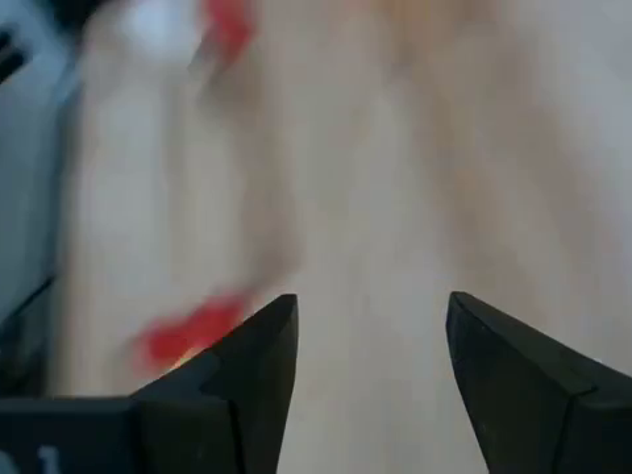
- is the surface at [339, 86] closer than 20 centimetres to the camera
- No.
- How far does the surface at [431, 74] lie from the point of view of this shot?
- 26.0 centimetres.
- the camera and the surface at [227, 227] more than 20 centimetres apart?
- Yes.
